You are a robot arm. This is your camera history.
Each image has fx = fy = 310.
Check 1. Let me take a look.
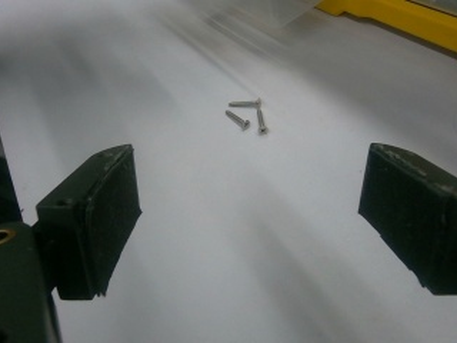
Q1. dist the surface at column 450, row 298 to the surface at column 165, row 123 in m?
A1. around 0.20 metres

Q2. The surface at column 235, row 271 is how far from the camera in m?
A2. around 0.16 metres

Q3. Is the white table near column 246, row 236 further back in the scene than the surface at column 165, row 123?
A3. no

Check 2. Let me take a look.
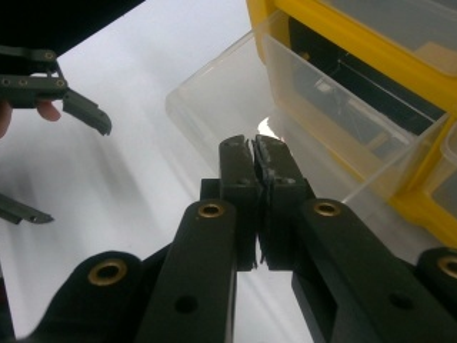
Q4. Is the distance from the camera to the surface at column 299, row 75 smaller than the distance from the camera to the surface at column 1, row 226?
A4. yes

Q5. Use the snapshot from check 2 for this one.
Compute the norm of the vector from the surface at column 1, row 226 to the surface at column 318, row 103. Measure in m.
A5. around 0.33 metres

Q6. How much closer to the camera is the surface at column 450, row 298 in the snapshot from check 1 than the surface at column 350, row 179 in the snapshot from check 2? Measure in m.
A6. 0.11 metres

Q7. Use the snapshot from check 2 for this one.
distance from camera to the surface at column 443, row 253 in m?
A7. around 0.06 metres

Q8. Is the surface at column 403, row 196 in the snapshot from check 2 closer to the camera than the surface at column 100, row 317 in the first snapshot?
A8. no

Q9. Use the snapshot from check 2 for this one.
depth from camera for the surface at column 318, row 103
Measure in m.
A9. around 0.20 metres

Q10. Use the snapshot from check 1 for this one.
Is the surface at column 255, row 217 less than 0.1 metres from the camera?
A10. no

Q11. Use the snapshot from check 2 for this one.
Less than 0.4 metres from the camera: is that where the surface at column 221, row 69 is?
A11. yes

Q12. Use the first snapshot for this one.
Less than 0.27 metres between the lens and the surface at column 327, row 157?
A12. yes

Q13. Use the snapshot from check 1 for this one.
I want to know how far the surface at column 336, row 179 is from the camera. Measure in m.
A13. around 0.18 metres

